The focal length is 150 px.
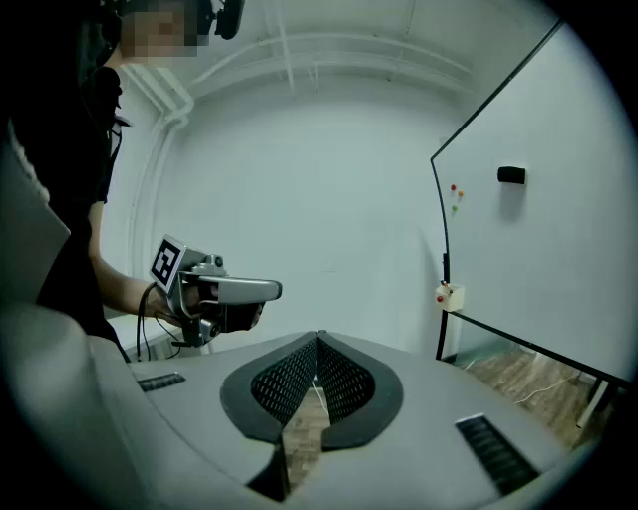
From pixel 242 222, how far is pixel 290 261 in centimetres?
51.7

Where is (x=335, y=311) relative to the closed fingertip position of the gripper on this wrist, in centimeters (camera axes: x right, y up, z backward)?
(12.7, -37.7, -99.3)

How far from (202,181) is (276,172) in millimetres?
774

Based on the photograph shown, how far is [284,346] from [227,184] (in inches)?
59.21

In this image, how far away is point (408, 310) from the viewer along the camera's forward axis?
108.1cm

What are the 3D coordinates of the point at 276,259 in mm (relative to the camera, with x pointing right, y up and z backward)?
(-329, -37, -1127)

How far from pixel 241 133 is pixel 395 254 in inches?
72.20

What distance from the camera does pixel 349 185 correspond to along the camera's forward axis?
1143 mm

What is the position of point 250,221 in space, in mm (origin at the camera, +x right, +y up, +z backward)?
(-557, 268, -1143)

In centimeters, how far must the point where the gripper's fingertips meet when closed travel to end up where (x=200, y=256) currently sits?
19.2

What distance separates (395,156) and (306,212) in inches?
38.12

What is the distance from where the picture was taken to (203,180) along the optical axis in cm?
116.7

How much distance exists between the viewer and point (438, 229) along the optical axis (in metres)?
1.097

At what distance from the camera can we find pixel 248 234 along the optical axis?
44.81 inches

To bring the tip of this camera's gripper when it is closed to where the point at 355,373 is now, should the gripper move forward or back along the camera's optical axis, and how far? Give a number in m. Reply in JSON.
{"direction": "back", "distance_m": 0.040}

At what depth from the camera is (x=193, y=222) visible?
1.158m

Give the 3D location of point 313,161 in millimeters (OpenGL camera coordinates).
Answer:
(-51, 788, -1158)

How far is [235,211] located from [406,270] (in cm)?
147.6

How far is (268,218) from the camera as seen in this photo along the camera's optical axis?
114.2 cm

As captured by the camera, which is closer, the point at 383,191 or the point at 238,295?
the point at 238,295

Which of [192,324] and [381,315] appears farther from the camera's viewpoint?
[381,315]

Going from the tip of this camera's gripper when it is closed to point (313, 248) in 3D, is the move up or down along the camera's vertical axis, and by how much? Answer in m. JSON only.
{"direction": "up", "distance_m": 0.100}

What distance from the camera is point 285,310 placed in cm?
110.7

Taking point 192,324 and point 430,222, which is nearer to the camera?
point 192,324

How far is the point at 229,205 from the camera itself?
115.0 cm
